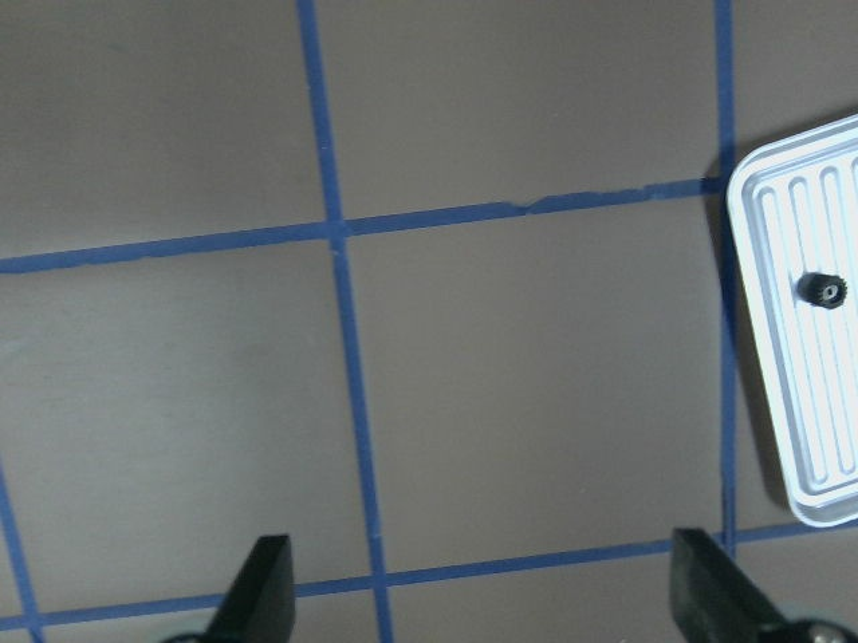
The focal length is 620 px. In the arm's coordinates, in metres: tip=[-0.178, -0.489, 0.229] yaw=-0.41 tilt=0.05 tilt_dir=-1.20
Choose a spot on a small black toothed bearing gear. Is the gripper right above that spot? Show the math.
Small black toothed bearing gear: pixel (821, 288)
Spot straight below the gripper: (438, 357)
Gap right in the image ≈ 0.239 m
Gap up in the image ≈ 0.040 m
Image right, in the arm's axes = (cos(yaw), sin(yaw)) = (cos(-0.41), sin(-0.41)) = (0.917, -0.399)
Image up, in the arm's axes = (-sin(yaw), cos(yaw)) = (0.399, 0.917)
Move = gap right × image right + gap up × image up = 0.239 × (0.917, -0.399) + 0.040 × (0.399, 0.917) = (0.235, -0.059) m
New position = tip + move = (-0.178, -0.489) + (0.235, -0.059) = (0.057, -0.548) m
Length of the move = √(0.235² + (-0.059)²) = 0.242 m
Lined up (within 0.02 m)? 0.242 ≥ 0.02, so no
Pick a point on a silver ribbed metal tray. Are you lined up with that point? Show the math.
Silver ribbed metal tray: pixel (794, 190)
Spot straight below the gripper: (438, 357)
Gap right in the image ≈ 0.223 m
Gap up in the image ≈ 0.100 m
Image right, in the arm's axes = (cos(yaw), sin(yaw)) = (cos(-0.41), sin(-0.41)) = (0.917, -0.399)
Image up, in the arm's axes = (-sin(yaw), cos(yaw)) = (0.399, 0.917)
Move = gap right × image right + gap up × image up = 0.223 × (0.917, -0.399) + 0.100 × (0.399, 0.917) = (0.244, 0.003) m
New position = tip + move = (-0.178, -0.489) + (0.244, 0.003) = (0.066, -0.486) m
Length of the move = √(0.244² + 0.003²) = 0.244 m
Lined up (within 0.02 m)? 0.244 ≥ 0.02, so no
